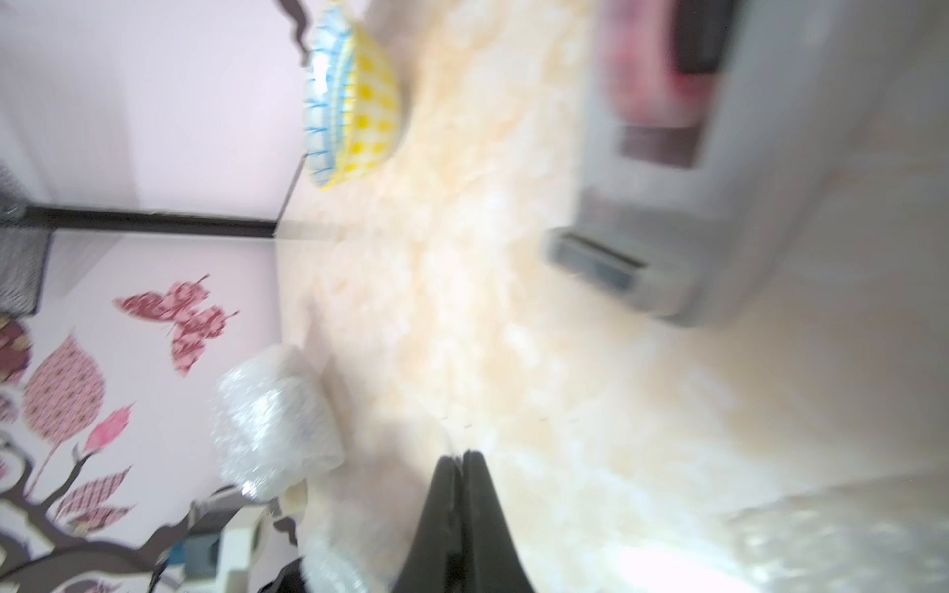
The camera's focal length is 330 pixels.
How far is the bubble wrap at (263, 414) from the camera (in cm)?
38.5
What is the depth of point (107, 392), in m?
0.581
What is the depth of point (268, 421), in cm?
39.3
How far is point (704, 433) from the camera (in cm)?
11.2
